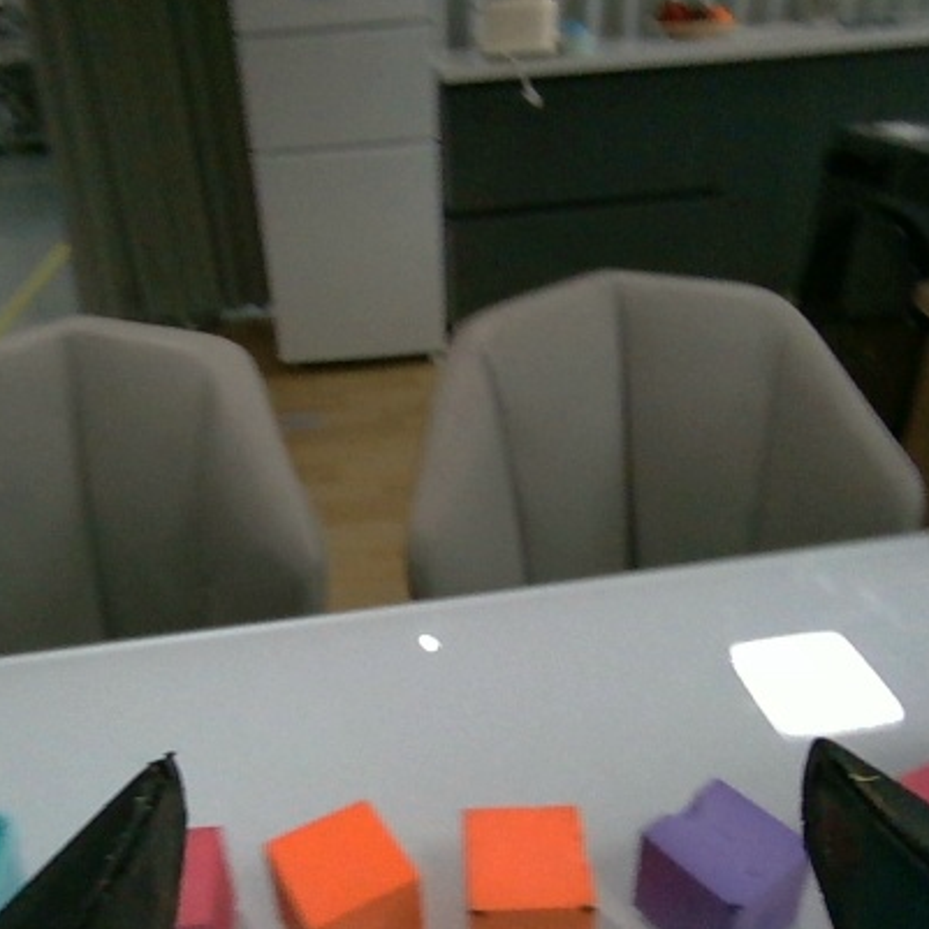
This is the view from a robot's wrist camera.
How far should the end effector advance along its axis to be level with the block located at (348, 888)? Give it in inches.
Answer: The fingertips would draw even with the block located at (348, 888) after a forward move of 8.7 in.
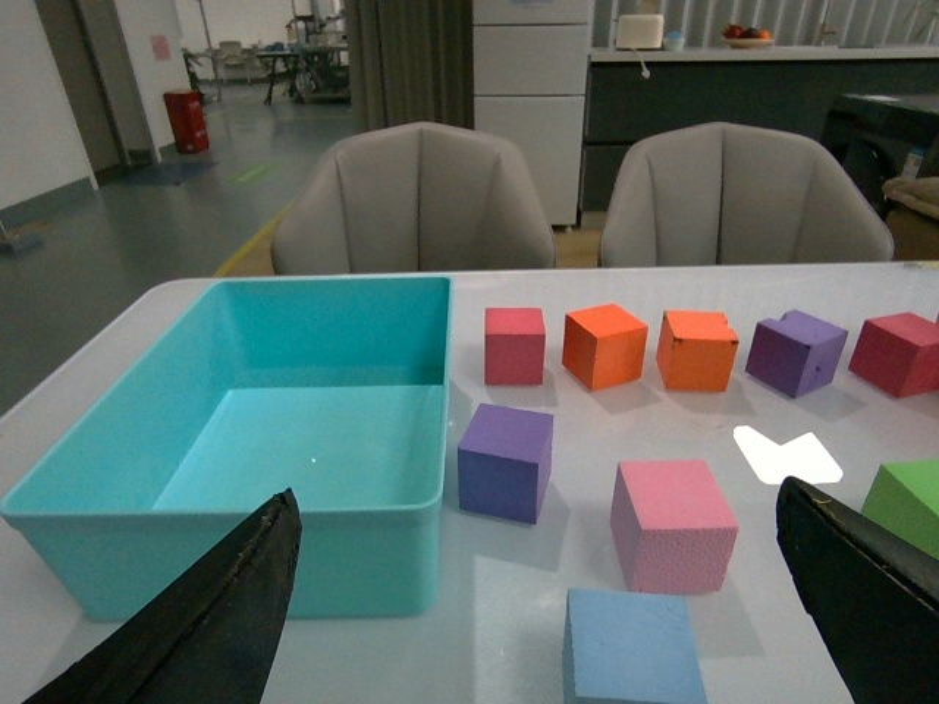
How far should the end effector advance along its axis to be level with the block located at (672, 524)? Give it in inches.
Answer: The fingertips would draw even with the block located at (672, 524) after a forward move of 6.8 in.
